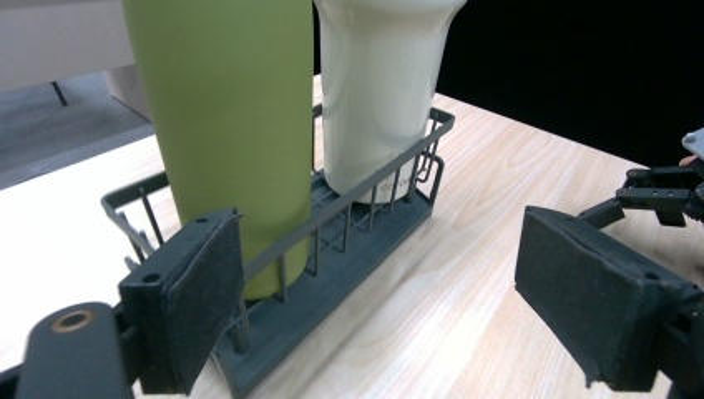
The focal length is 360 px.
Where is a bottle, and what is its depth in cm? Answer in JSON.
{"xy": [223, 52], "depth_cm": 11.8}
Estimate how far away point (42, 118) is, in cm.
168.7
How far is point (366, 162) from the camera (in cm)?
25.8
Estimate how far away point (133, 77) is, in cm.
161.8
